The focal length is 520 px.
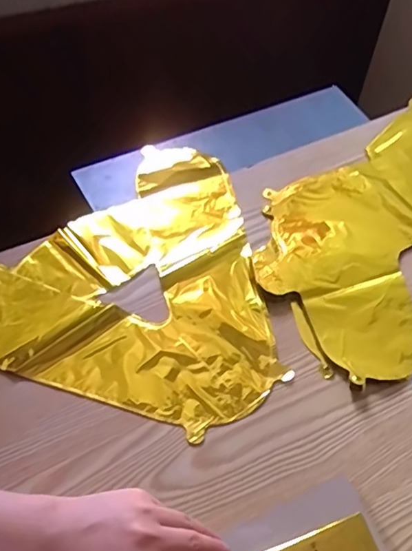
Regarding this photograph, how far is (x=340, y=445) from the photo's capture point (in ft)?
1.49

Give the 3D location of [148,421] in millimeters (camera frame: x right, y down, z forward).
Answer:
(-53, 136, 466)

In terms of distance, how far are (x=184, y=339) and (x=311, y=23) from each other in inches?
34.89

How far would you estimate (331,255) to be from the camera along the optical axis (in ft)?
1.91

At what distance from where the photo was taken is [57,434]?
17.88 inches

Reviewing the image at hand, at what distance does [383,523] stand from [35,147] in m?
0.83

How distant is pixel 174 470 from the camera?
43.7 cm

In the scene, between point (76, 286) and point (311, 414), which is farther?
point (76, 286)

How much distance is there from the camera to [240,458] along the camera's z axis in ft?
1.46

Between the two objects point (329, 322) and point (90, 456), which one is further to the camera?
point (329, 322)

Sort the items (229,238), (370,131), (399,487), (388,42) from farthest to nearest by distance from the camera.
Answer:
1. (388,42)
2. (370,131)
3. (229,238)
4. (399,487)

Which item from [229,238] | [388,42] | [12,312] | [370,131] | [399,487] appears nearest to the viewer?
[399,487]

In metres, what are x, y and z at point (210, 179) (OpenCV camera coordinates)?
(0.007, -0.107, 0.653)

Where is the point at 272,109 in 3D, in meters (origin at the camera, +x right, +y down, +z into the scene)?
(0.092, -0.216, 0.757)

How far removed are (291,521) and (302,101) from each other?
0.58 metres

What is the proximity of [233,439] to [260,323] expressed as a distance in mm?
129

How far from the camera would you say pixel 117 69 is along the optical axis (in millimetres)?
968

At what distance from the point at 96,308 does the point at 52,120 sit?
1.711ft

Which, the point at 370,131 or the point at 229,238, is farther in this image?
the point at 370,131

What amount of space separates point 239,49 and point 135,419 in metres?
0.86

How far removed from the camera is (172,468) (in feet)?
1.44

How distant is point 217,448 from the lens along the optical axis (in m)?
0.45

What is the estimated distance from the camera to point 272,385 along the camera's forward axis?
489mm
